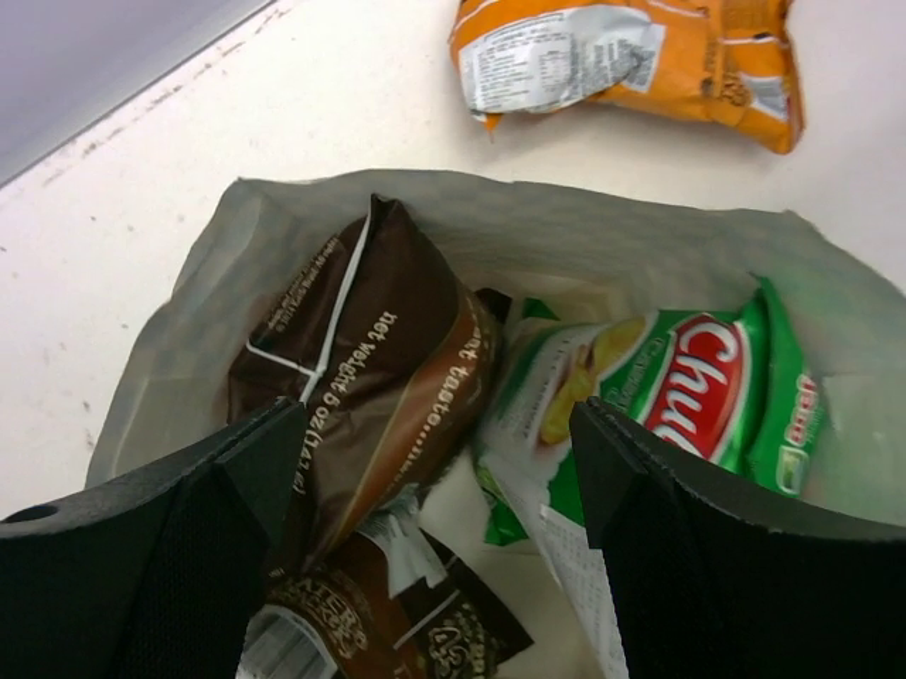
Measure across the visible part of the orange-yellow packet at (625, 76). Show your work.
Physical span: about 24.1 cm
Opposite edges: (460, 76), (796, 76)
Span in pixels = 796 - 460 = 336 px
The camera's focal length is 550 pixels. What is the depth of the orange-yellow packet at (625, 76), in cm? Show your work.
Depth = focal length * physical span / span in pixels = 550 * 24.1 / 336 = 39.4 cm
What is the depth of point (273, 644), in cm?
19.7
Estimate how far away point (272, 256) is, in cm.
18.6
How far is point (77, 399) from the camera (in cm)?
44.2
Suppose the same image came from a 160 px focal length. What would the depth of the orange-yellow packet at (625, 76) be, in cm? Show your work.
Depth = focal length * physical span / span in pixels = 160 * 24.1 / 336 = 11.5 cm
